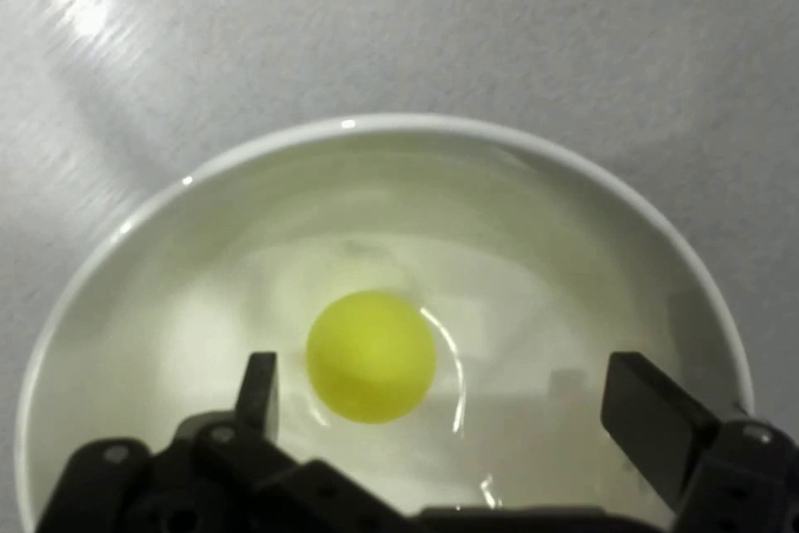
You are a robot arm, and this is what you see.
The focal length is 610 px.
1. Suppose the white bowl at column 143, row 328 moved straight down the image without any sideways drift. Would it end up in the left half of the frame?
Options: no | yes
yes
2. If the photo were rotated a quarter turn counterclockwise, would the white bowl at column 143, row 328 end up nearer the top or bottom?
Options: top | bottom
bottom
